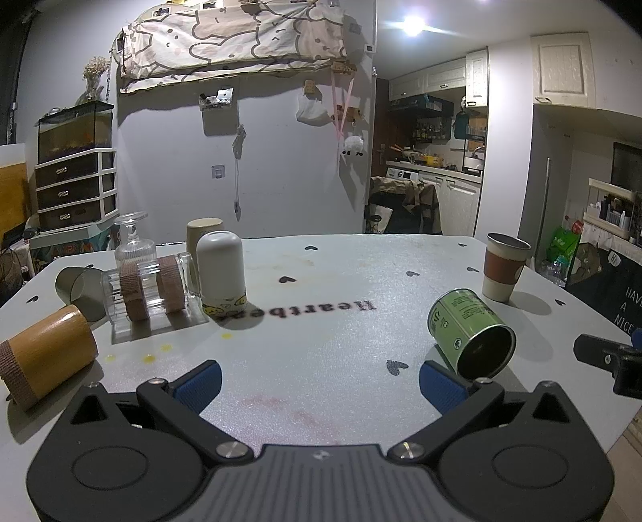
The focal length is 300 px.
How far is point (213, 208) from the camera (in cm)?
118.8
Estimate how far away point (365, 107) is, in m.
1.123
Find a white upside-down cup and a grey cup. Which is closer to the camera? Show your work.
White upside-down cup: pixel (220, 273), depth ≈ 36.0 cm
Grey cup: pixel (74, 281), depth ≈ 30.0 cm
Depths: 30.0 < 36.0
Closer to the camera: grey cup
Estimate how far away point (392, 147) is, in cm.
312.5
